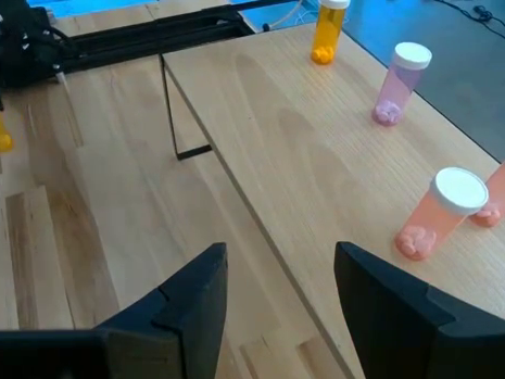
The way the pink bottle at (455, 199) must go, vertically in the frame, to land at the pink-purple bottle at (412, 53) is up.
Looking at the gripper, you'd find the pink-purple bottle at (412, 53) off to the right in this shot.
Distance to the camera of the pink-purple bottle at (412, 53), compared with the pink bottle at (455, 199): farther.
